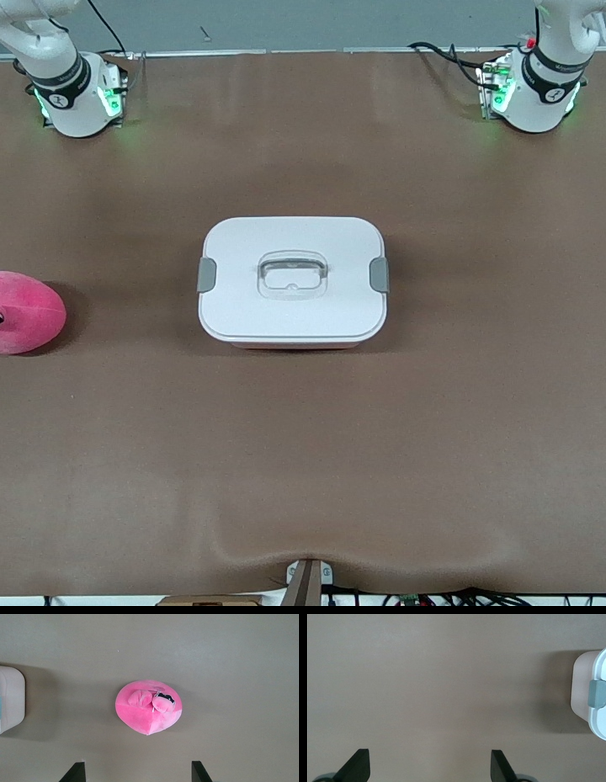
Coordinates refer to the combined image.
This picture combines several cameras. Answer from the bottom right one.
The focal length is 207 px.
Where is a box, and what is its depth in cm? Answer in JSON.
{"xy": [596, 694], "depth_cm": 47.1}
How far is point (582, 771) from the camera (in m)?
0.66
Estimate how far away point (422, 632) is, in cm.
63.0
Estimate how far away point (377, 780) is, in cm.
70.9
